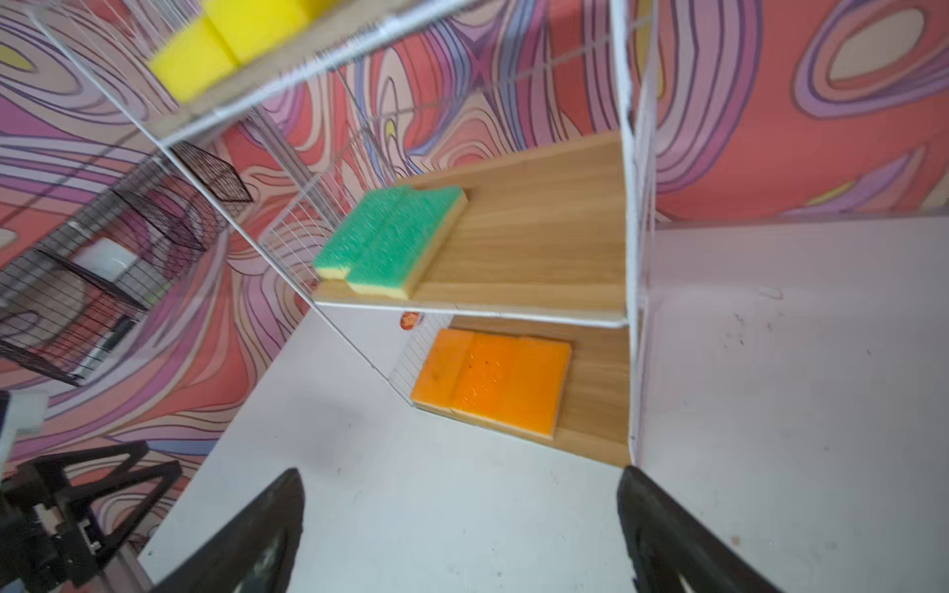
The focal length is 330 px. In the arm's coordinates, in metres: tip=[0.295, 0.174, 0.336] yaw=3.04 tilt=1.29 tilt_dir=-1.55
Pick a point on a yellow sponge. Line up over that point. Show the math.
Yellow sponge: pixel (195, 60)
Going straight down, the gripper lands: below the image
Gap right in the image: about -0.121 m
Gap up in the image: about 0.210 m
Image right, in the arm's axes = (cos(yaw), sin(yaw)) = (cos(3.04), sin(3.04)) = (-0.995, 0.101)
Image up, in the arm's axes = (-sin(yaw), cos(yaw)) = (-0.101, -0.995)
Move = gap right * image right + gap up * image up = -0.121 * (-0.995, 0.101) + 0.210 * (-0.101, -0.995) = (0.099, -0.221) m
Target = tip + move = (0.295, 0.174) + (0.099, -0.221) = (0.394, -0.047) m
Distance to move = sqrt(0.099^2 + (-0.221)^2) = 0.242 m
Lined up already (within 0.02 m)? 0.242 >= 0.02, so no
